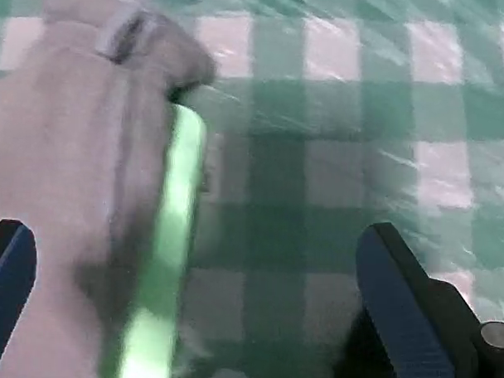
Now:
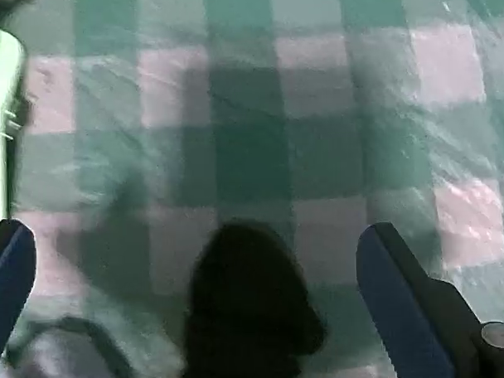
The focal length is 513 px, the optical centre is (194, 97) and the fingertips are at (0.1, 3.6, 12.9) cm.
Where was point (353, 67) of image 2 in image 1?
[471, 170]
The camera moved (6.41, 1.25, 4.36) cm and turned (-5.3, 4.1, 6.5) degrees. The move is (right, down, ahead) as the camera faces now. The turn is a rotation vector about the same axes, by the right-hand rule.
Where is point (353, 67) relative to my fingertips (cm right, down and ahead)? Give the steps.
In image 1: (471, 170)
Lens distortion: too large to triangulate
Depth by eye ≈ 20.8 cm
Right of the camera ≈ 6.7 cm
Down from the camera ≈ -1.3 cm
Offset = (right, down, depth) - fingertips = (6.7, -1.3, 20.8) - (0.1, 3.6, 12.9) = (6.6, -4.9, 7.9) cm
Between the fingers? no
